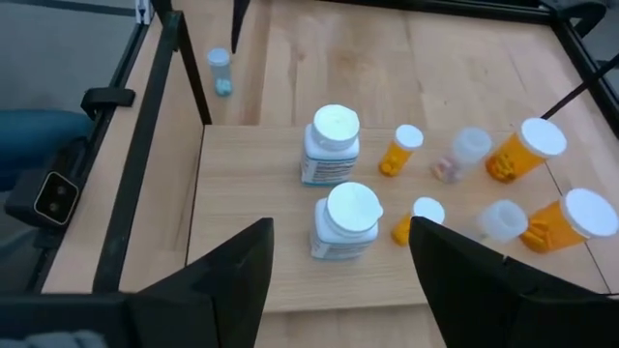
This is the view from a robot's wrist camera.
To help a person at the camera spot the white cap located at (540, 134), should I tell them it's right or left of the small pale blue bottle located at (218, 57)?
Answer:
Right.
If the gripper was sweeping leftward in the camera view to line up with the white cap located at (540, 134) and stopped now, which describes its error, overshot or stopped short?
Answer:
Overshot.
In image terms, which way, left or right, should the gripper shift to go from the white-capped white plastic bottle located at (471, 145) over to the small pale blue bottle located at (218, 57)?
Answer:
Left.
